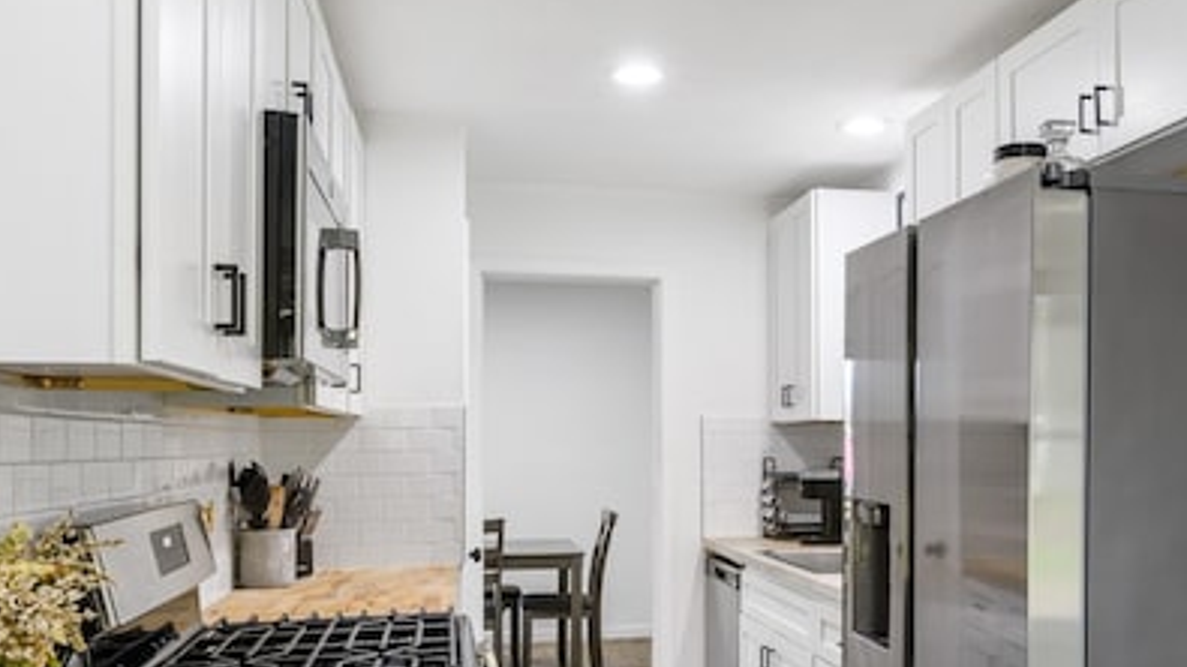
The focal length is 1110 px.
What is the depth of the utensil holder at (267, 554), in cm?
315.6
